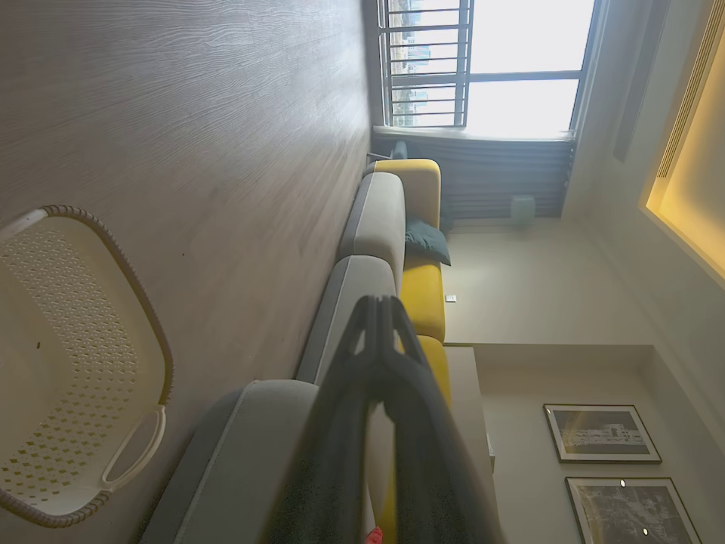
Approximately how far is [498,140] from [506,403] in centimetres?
243.3

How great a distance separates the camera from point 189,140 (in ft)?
2.611

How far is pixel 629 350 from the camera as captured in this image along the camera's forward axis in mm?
2400

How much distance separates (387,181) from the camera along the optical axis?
271.5 centimetres

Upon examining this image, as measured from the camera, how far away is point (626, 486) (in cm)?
190.4

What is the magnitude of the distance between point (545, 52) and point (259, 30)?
318.0cm

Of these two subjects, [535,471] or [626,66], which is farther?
[626,66]

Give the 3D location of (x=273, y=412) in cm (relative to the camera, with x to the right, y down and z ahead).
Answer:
(-17.5, 27.6, 74.8)

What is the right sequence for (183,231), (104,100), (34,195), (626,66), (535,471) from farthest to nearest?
(626,66), (535,471), (183,231), (104,100), (34,195)

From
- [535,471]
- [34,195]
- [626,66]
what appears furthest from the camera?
[626,66]

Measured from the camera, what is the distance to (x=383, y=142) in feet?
11.625

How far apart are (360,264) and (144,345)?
140.0cm

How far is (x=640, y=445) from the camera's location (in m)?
2.072

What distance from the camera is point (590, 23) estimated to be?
305.0 cm

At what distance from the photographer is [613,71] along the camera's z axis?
3044 mm

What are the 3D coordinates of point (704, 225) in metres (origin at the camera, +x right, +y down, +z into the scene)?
(2.542, -0.343, 2.495)

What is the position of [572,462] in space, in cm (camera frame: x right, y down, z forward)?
(120.1, 110.0, 204.2)

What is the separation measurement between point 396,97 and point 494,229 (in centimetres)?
166.2

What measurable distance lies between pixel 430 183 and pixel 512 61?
1548 mm

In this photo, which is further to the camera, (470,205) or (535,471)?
(470,205)

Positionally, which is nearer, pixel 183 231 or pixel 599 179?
pixel 183 231

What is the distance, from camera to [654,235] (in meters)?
2.734

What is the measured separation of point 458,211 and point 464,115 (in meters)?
0.959
